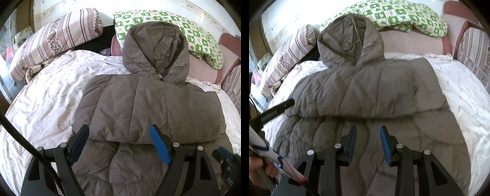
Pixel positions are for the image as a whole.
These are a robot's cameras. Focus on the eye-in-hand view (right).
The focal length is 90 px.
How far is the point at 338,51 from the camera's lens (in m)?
0.34

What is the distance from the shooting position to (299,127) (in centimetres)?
19.1

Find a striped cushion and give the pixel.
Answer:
(471,49)

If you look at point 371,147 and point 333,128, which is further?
point 333,128

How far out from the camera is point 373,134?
16.3 cm

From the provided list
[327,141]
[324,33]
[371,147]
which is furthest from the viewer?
[324,33]

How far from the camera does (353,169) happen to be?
0.12 m

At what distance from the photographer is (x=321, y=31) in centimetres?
35.2

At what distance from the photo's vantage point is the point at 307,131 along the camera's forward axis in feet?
0.60

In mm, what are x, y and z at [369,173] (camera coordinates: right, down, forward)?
(2, 107, 115)

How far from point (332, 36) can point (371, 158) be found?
1.413ft

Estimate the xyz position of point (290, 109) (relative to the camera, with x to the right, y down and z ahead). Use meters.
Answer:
(-0.242, 0.017, 0.212)

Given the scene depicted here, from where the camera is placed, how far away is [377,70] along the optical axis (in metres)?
0.22

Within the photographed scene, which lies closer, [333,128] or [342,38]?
[333,128]

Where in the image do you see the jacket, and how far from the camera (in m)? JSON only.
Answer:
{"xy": [369, 87], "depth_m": 0.197}

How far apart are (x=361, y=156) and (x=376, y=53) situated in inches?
13.17

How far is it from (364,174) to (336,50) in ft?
1.41

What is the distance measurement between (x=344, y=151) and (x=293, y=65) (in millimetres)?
744

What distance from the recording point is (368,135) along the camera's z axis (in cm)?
16.7
